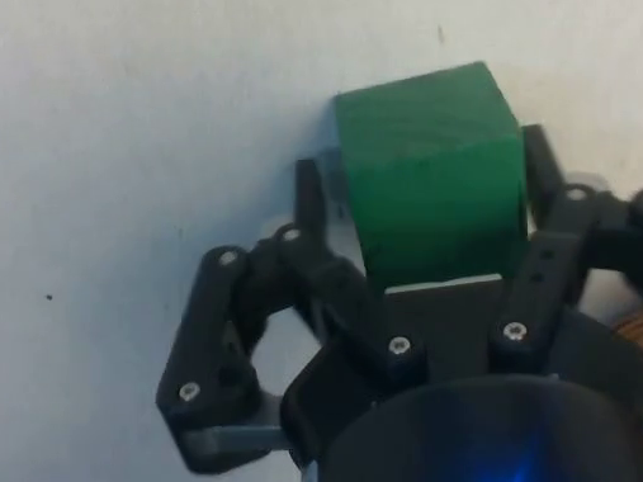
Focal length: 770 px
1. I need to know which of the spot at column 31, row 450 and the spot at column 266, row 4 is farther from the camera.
The spot at column 31, row 450
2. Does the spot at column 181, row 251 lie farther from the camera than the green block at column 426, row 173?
Yes
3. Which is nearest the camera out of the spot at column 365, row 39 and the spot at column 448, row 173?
The spot at column 448, row 173
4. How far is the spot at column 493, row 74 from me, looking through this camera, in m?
0.251 m
